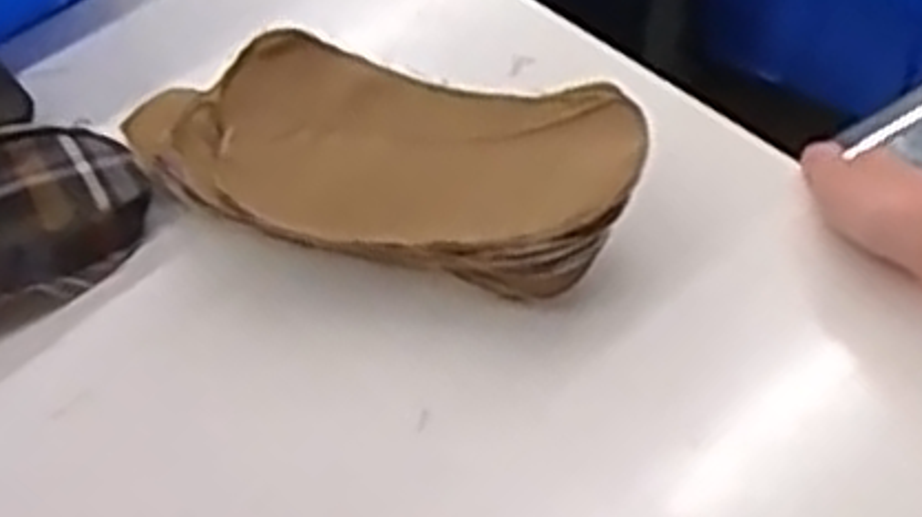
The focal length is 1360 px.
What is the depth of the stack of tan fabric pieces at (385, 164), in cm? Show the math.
Edges: (124, 119), (627, 205)
Real size ≈ 23.1 cm
Size in the image = √((627 - 124)² + (205 - 119)²) = 510 px
Depth = focal length × real size / size in the image = 1360 × 23.1 / 510 = 61.6 cm
